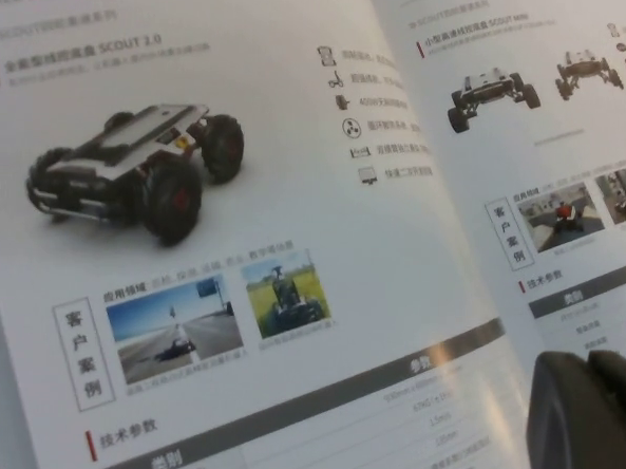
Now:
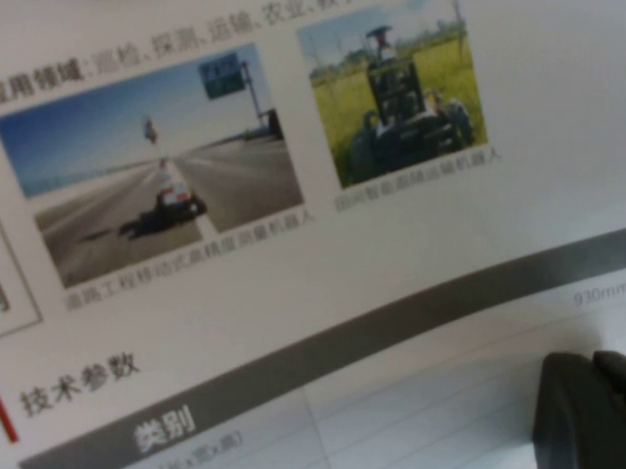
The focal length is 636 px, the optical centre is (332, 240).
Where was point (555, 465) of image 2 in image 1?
on the gripper
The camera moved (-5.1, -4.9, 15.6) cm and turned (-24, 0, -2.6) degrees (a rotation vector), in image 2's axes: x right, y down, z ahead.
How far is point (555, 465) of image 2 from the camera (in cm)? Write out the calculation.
In image 1: it moves with the camera, so can't triangulate
Depth: about 10.1 cm
